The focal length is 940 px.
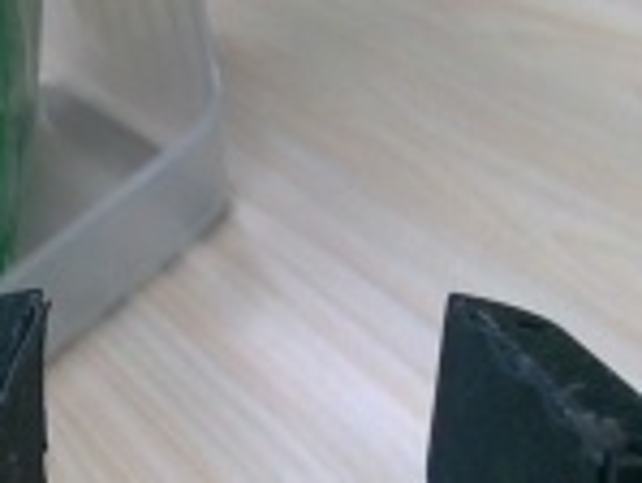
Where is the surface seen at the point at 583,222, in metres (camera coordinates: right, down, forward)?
(0.079, -0.005, 0.309)

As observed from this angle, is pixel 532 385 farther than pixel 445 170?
No

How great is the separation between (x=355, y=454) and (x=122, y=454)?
2.66 inches

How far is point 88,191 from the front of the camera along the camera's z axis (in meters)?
0.342

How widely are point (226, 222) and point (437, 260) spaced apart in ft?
0.236

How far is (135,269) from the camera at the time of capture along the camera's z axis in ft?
0.980

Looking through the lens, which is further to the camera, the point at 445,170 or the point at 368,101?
the point at 368,101

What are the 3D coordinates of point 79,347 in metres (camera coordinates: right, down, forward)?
(-0.079, 0.034, 0.296)

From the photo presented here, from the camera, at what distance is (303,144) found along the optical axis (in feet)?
1.132

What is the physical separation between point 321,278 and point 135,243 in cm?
6.0

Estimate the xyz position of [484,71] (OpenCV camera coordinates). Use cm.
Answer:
(5.7, -6.1, 35.9)

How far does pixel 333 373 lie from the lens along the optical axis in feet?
0.923

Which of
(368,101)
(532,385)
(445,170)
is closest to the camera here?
(532,385)

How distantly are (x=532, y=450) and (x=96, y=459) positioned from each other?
20.8cm

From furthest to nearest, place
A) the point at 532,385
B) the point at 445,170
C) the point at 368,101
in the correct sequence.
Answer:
the point at 368,101
the point at 445,170
the point at 532,385

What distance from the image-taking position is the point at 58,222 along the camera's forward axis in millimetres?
333

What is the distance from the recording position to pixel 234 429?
0.272 meters

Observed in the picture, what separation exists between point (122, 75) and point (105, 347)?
0.369ft

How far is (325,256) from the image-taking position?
310 millimetres

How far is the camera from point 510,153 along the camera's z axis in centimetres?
33.1

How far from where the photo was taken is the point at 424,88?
1.169ft
